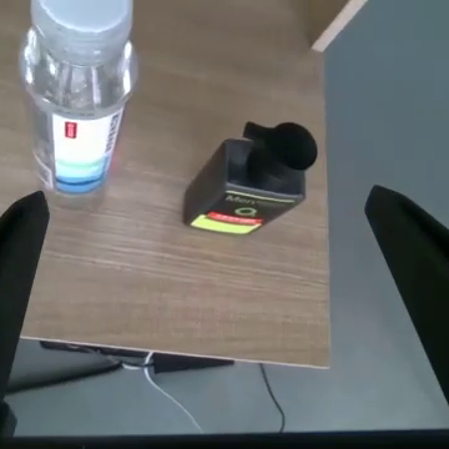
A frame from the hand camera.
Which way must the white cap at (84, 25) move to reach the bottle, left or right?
right
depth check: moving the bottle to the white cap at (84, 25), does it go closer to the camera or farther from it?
closer
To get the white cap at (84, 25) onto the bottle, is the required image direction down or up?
down
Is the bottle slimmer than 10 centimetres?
Yes.
